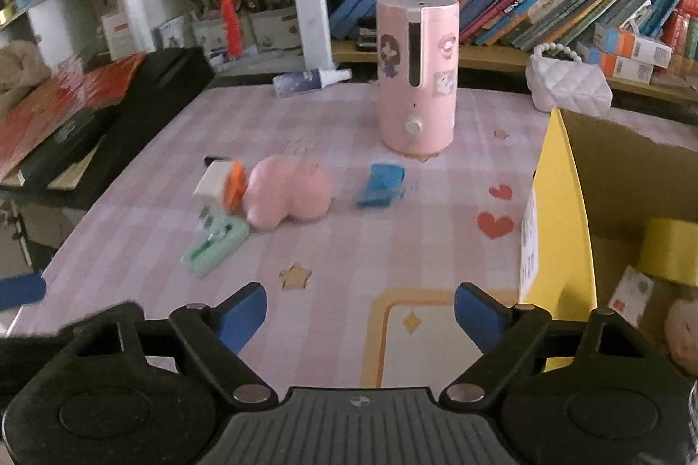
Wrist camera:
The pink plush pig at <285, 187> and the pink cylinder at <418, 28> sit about 18.5 cm from each other.
